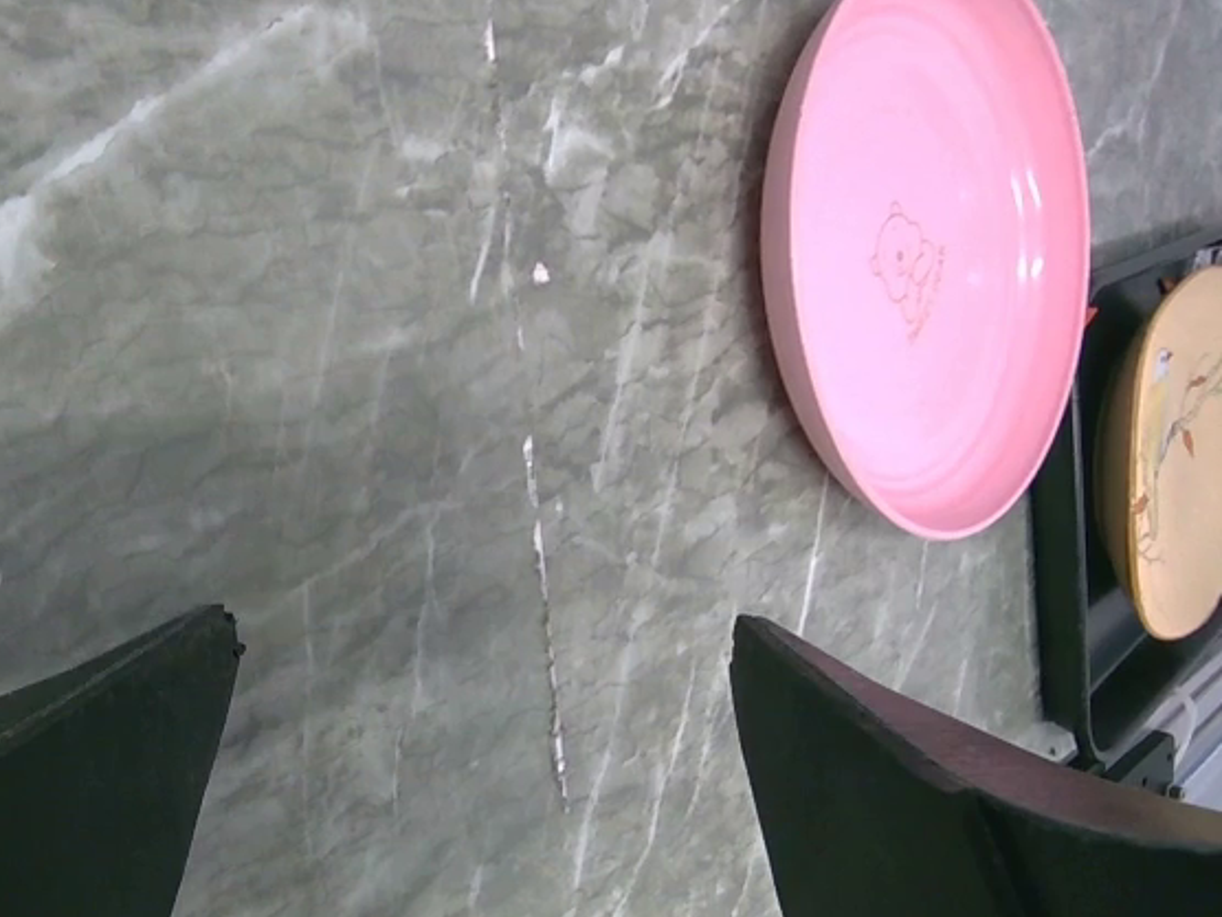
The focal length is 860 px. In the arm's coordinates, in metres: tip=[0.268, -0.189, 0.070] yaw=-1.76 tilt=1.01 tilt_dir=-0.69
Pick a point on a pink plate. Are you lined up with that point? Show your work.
Pink plate: pixel (926, 249)
Going straight down, the gripper lands at: (333, 595)
Gap right in the picture ~ 0.235 m
Gap up in the picture ~ 0.116 m
Picture right, in the arm's axes = (cos(yaw), sin(yaw)) = (cos(-1.76), sin(-1.76)) = (-0.188, -0.982)
Picture up, in the arm's axes = (-sin(yaw), cos(yaw)) = (0.982, -0.188)
Move = gap right * picture right + gap up * picture up = 0.235 * (-0.188, -0.982) + 0.116 * (0.982, -0.188) = (0.070, -0.253) m
Goal = tip + move = (0.268, -0.189) + (0.070, -0.253) = (0.338, -0.442) m
Length of the move = sqrt(0.070**2 + (-0.253)**2) = 0.263 m
Lined up (within 0.02 m)? 0.263 >= 0.02, so no
